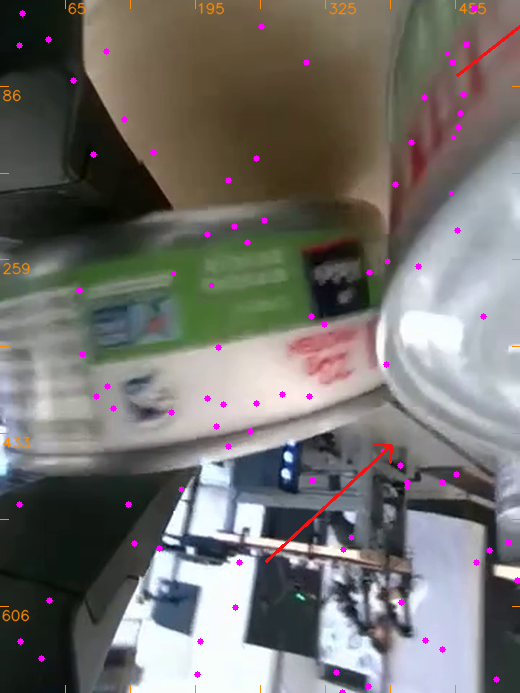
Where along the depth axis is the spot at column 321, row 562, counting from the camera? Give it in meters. 3.41 m.
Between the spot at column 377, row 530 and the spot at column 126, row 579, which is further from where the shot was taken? The spot at column 377, row 530.
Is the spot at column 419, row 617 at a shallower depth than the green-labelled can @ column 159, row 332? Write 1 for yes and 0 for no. 0
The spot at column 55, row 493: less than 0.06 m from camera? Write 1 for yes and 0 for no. 0
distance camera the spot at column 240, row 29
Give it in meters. 0.08 m.
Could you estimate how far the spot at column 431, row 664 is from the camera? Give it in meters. 3.21 m.
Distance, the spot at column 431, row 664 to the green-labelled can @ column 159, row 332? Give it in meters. 3.93 m.
